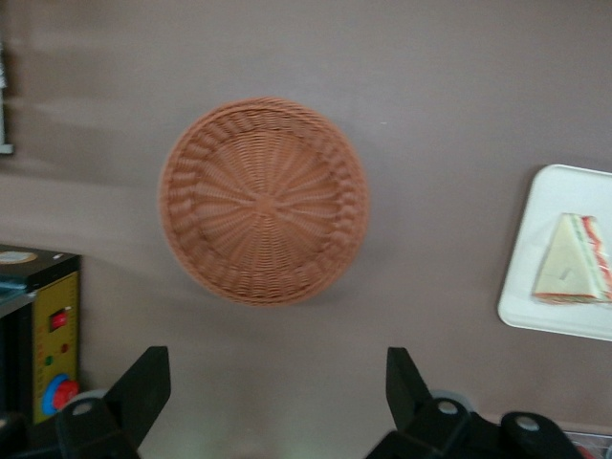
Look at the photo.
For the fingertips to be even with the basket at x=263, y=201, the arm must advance 40.9 centimeters.
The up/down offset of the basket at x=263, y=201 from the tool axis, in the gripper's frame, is 3.5 centimeters up.
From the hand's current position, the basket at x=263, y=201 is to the left.
